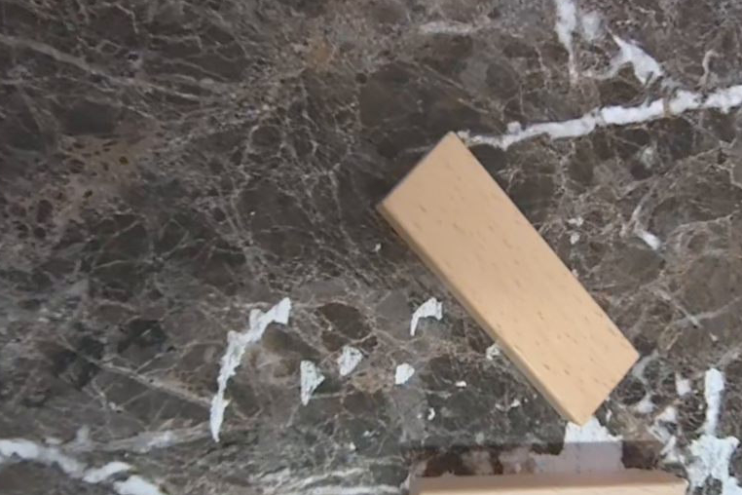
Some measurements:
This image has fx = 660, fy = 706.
**Question:** How long is the plank at (455, 215) in reality? Answer in a sentence.
**Answer:** The longest measurement of the plank at (455, 215) is around 0.089 m.

**Question:** How wide does the hand have to open to take the plank at (455, 215)? Answer in a sentence.
**Answer:** A grasp on the plank at (455, 215) requires a jaw opening of about 0.031 m.

**Question:** Depth reading at the plank at (455, 215)? Tell me briefly.
**Answer:** The depth at the plank at (455, 215) is 0.193 m.

